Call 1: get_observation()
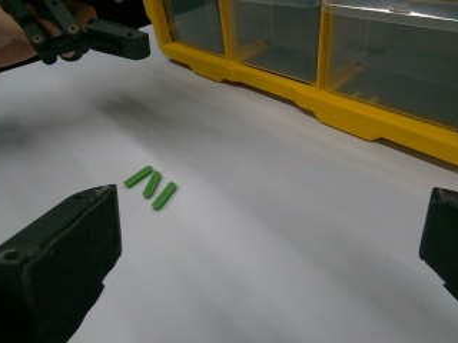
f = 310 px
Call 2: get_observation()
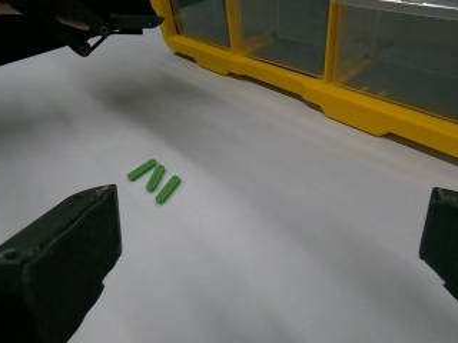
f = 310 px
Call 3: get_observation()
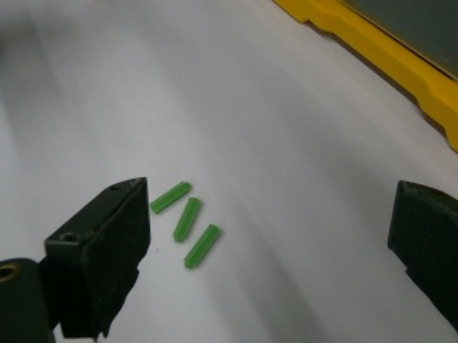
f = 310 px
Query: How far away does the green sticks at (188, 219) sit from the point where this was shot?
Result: Somewhere near 17.4 centimetres.
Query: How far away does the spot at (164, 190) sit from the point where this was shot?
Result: 18.9 centimetres, roughly.
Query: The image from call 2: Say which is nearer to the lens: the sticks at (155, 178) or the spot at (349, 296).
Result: That's the spot at (349, 296).
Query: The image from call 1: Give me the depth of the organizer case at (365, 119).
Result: 24.0 centimetres from the camera.
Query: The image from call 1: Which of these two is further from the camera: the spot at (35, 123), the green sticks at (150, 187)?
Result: The more distant is the spot at (35, 123).
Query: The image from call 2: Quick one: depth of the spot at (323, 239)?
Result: 18.1 centimetres or so.
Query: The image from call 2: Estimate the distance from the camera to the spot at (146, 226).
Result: That's 20.9 centimetres.
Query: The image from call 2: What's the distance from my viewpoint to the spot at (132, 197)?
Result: Roughly 23.2 centimetres from the viewpoint.
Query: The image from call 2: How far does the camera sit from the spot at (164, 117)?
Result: About 31.3 centimetres.
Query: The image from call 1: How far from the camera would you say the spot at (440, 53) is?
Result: About 19.1 centimetres from the camera.
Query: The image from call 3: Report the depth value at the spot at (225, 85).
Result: The camera is 22.3 centimetres from the spot at (225, 85).
